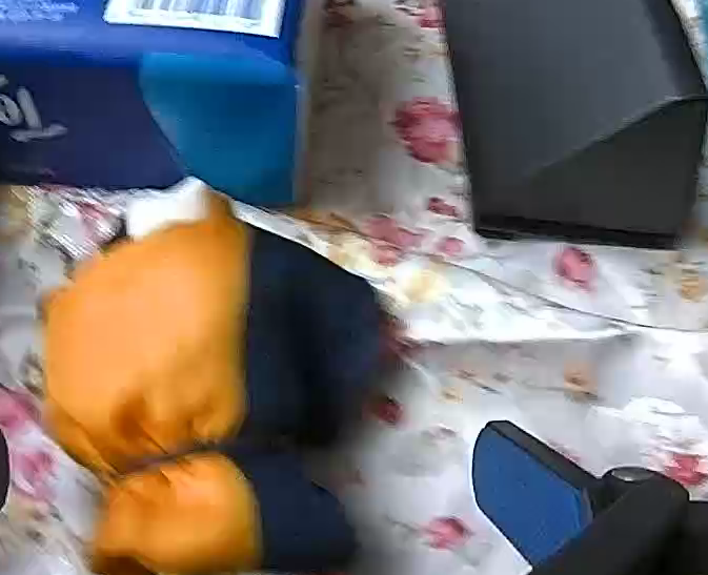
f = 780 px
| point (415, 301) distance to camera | 18.1 centimeters |
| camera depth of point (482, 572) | 17.0 centimeters |
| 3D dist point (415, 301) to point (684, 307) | 8.3 centimeters |
